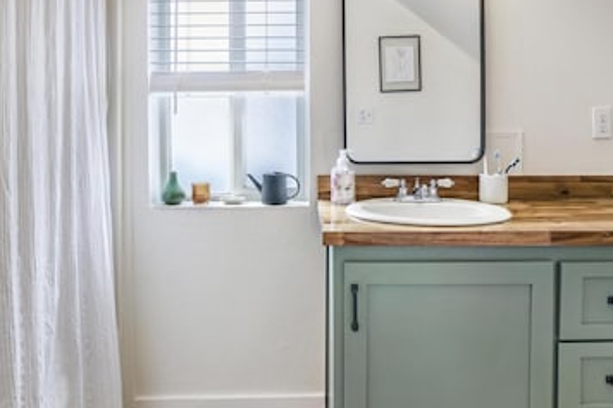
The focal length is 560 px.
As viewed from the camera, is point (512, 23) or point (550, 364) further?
point (512, 23)

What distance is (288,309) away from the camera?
2154 mm

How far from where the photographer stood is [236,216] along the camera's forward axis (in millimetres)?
2116

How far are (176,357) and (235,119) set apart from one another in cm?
93

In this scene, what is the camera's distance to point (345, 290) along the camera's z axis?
60.7 inches

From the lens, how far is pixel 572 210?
5.98 ft

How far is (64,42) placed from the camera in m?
1.54

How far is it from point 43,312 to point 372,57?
53.2 inches

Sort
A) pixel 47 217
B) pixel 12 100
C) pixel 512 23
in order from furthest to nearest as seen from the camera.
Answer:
pixel 512 23 > pixel 47 217 > pixel 12 100

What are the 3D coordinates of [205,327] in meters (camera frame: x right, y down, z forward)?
(-0.38, 0.46, 2.15)

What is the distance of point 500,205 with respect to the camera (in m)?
1.96

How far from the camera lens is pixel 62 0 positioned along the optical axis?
151 centimetres

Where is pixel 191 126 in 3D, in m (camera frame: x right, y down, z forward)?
(-0.45, -0.31, 2.16)

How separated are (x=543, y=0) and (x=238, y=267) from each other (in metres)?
1.50

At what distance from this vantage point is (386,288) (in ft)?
5.07

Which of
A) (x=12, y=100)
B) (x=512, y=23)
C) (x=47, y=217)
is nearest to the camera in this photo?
(x=12, y=100)

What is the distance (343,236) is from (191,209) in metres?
0.81

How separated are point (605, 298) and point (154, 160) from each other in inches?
62.0

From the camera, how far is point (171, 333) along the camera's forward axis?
215 cm

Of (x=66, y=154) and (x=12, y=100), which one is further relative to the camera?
(x=66, y=154)

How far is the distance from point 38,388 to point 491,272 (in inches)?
47.2

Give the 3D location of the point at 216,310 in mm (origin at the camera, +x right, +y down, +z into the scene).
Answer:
(-341, 395, 2147)

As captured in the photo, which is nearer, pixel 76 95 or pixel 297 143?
pixel 76 95
